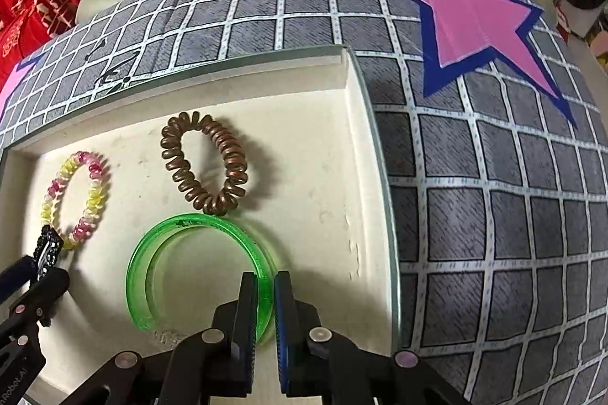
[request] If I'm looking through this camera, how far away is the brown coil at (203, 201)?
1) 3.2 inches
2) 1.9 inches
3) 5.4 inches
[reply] 3
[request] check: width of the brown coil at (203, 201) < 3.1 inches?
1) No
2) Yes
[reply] 2
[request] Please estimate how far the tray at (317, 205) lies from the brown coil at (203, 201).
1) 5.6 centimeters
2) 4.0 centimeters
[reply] 1
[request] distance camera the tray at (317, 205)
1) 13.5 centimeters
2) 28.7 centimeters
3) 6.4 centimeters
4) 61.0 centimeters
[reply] 1
